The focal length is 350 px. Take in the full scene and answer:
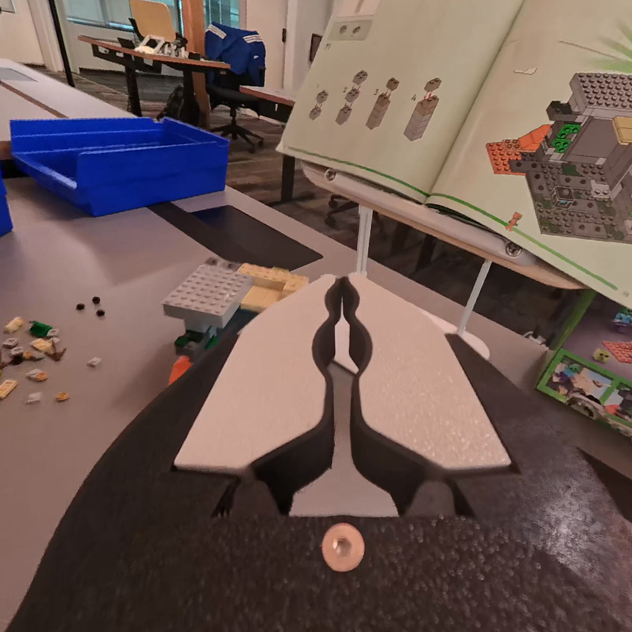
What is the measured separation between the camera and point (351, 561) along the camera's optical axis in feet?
0.17

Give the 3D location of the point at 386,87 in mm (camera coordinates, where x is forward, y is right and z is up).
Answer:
(307, 66, 210)

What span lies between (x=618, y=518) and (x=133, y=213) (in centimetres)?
69.5

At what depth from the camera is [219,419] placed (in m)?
0.07

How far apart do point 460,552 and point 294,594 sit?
23 mm

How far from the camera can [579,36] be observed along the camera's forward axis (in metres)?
0.22

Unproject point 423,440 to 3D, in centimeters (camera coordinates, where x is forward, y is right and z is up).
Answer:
(6.8, 2.1, -2.4)

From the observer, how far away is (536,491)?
59 mm

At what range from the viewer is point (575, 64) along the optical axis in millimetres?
221

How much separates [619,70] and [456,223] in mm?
140

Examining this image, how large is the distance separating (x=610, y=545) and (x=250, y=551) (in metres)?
0.05

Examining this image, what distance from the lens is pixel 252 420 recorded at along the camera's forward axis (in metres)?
0.07

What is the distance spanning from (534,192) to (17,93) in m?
1.28

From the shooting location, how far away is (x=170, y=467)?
2.65 inches

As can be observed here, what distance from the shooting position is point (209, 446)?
0.231 feet

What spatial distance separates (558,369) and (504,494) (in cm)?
37.1

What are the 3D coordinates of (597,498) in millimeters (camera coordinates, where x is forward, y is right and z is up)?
(57, 48, -30)

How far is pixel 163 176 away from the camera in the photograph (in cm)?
63.2
